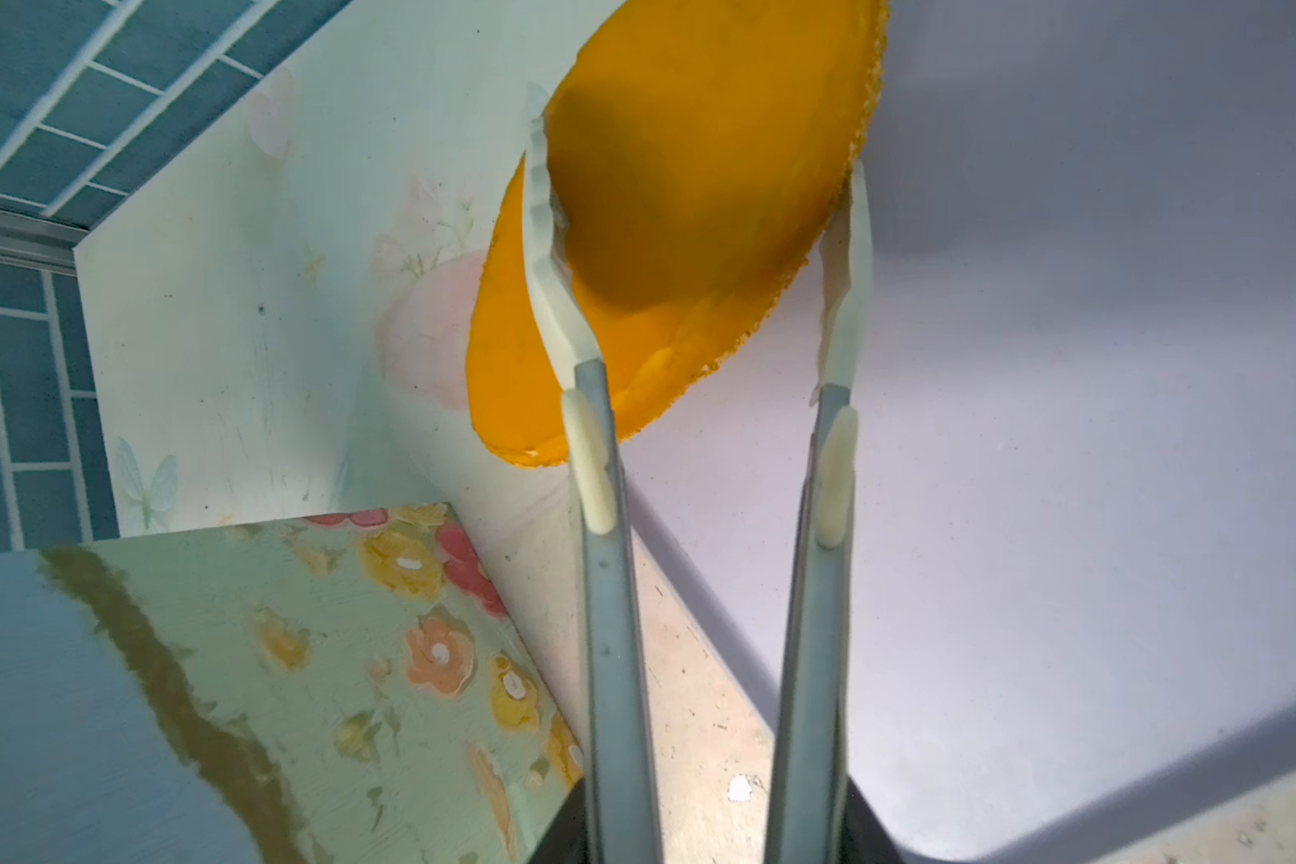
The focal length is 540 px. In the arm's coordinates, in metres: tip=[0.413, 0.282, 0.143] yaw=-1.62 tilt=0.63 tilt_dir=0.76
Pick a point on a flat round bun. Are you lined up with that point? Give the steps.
Flat round bun: at (716, 196)
Going straight down, the gripper lands at: (854, 620)
Error right in the image ~ -0.010 m
Error up in the image ~ 0.110 m
Image right, in the arm's axes = (cos(yaw), sin(yaw)) = (cos(-1.62), sin(-1.62)) = (-0.049, -0.999)
Image up, in the arm's axes = (-sin(yaw), cos(yaw)) = (0.999, -0.049)
Move = error right * image right + error up * image up = -0.010 * (-0.049, -0.999) + 0.110 * (0.999, -0.049) = (0.110, 0.005) m
New position = tip + move = (0.413, 0.282) + (0.110, 0.005) = (0.523, 0.287) m
Distance to move = sqrt(0.110**2 + 0.005**2) = 0.110 m
Lined up (within 0.02 m)? 0.110 >= 0.02, so no
